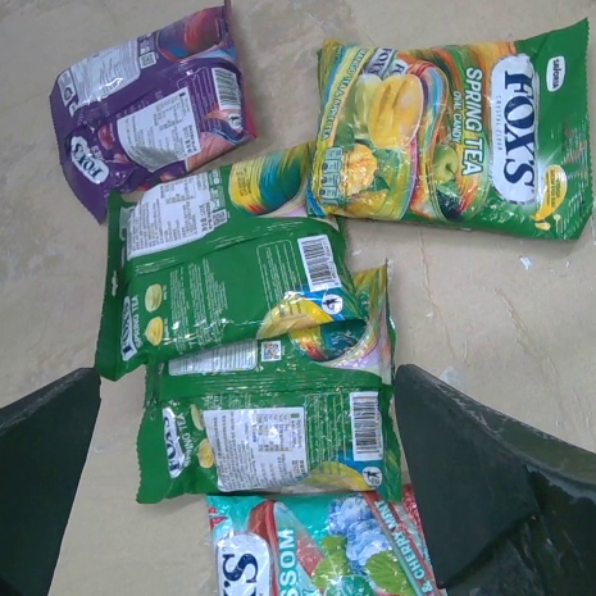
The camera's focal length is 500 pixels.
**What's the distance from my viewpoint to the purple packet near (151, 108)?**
0.349 meters

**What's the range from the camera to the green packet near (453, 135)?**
0.291 meters

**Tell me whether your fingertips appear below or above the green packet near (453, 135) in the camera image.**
below

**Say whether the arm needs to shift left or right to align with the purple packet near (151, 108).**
left

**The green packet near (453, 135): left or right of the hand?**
right

